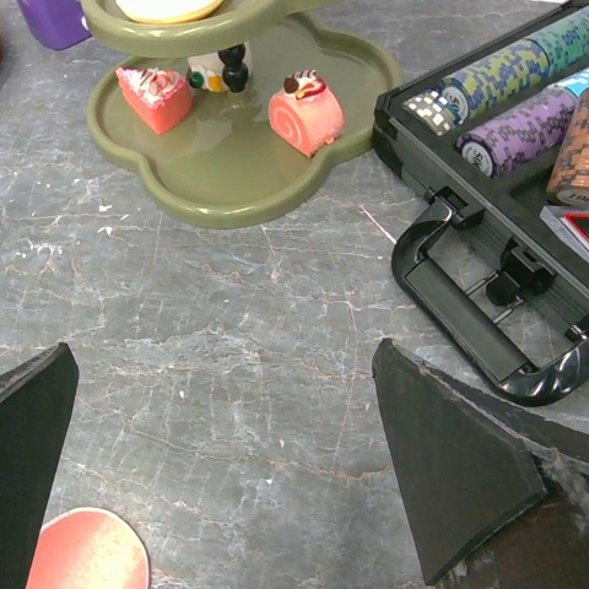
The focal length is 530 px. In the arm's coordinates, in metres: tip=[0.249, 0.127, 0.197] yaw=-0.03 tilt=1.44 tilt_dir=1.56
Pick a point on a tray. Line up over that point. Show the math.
Tray: pixel (226, 177)
Spot straight below the gripper: (273, 494)
Offset right in the picture: about -0.027 m
Offset up in the picture: about 0.247 m
Picture right, in the arm's axes = (cos(yaw), sin(yaw)) = (cos(-0.03), sin(-0.03)) = (1.000, -0.030)
Picture up, in the arm's axes = (-sin(yaw), cos(yaw)) = (0.030, 1.000)
Move = offset right * picture right + offset up * picture up = -0.027 * (1.000, -0.030) + 0.247 * (0.030, 1.000) = (-0.020, 0.248) m
Target = tip + move = (0.249, 0.127) + (-0.020, 0.248) = (0.229, 0.375) m
Distance to move = sqrt((-0.020)^2 + 0.248^2) = 0.249 m
Lined up before the move (within 0.02 m)? 0.249 >= 0.02, so no
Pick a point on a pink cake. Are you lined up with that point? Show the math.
Pink cake: pixel (306, 115)
Spot straight below the gripper: (273, 494)
Offset right in the picture: about 0.040 m
Offset up in the picture: about 0.265 m
Picture right, in the arm's axes = (cos(yaw), sin(yaw)) = (cos(-0.03), sin(-0.03)) = (1.000, -0.030)
Picture up, in the arm's axes = (-sin(yaw), cos(yaw)) = (0.030, 1.000)
Move = offset right * picture right + offset up * picture up = 0.040 * (1.000, -0.030) + 0.265 * (0.030, 1.000) = (0.048, 0.264) m
Target = tip + move = (0.249, 0.127) + (0.048, 0.264) = (0.297, 0.391) m
Distance to move = sqrt(0.048^2 + 0.264^2) = 0.268 m
Lined up (within 0.02 m)? 0.268 >= 0.02, so no
